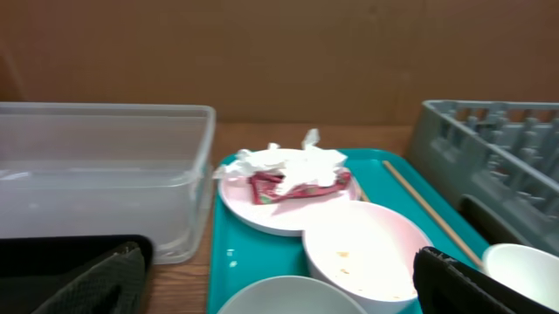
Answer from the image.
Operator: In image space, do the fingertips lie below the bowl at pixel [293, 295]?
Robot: no
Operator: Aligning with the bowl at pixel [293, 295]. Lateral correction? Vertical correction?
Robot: right 1.2 cm; down 12.8 cm
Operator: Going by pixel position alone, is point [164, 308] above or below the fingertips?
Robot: below
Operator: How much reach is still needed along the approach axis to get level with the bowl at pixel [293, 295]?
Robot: about 8.5 cm
